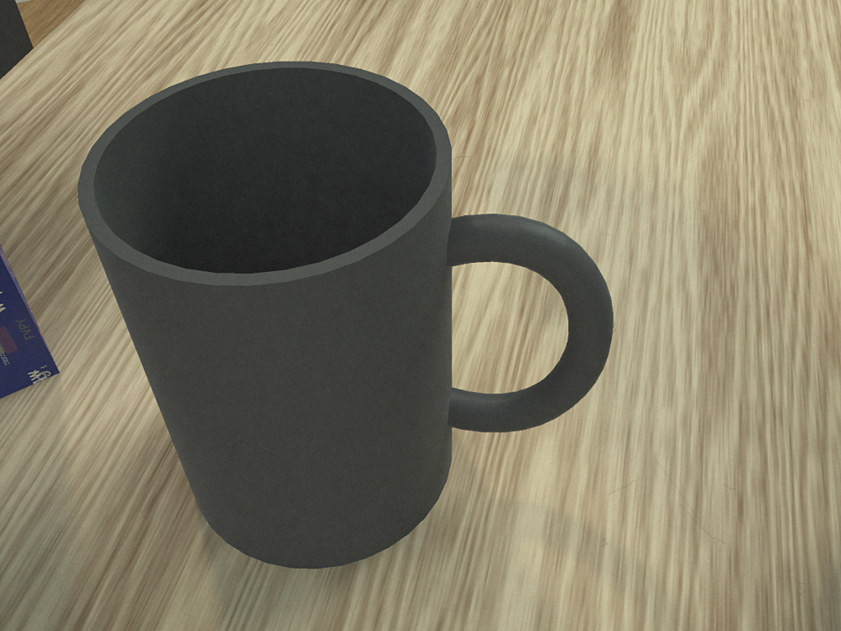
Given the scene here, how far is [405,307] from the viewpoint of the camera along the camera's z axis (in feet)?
0.551

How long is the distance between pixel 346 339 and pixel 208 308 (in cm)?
2.6

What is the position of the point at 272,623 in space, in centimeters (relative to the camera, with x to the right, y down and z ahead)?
(-3.6, 7.4, 21.0)

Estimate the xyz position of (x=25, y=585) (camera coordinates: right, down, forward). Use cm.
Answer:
(-10.0, 6.8, 21.8)

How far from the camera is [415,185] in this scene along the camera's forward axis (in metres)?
0.199

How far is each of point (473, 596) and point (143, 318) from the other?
0.350ft

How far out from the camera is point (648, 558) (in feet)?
0.718

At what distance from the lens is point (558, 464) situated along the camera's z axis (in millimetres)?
239

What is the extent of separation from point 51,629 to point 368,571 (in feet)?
0.255

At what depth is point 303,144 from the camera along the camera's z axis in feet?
0.690

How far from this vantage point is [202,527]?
0.228 m

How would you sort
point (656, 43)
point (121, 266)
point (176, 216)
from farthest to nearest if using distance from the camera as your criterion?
1. point (656, 43)
2. point (176, 216)
3. point (121, 266)

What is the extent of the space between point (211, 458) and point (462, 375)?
93 millimetres

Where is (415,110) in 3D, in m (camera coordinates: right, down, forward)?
(-0.001, -0.043, 0.184)

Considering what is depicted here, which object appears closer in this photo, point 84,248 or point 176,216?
point 176,216

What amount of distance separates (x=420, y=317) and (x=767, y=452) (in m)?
0.122

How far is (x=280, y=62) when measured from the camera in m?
0.198

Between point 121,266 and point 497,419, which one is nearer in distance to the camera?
point 121,266

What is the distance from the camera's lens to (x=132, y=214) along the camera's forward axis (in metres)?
0.190

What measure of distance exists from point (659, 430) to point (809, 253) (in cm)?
9.7

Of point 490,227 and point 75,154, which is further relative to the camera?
point 75,154

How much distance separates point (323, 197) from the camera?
222 millimetres

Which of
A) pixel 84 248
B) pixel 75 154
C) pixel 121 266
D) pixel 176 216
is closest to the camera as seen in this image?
pixel 121 266
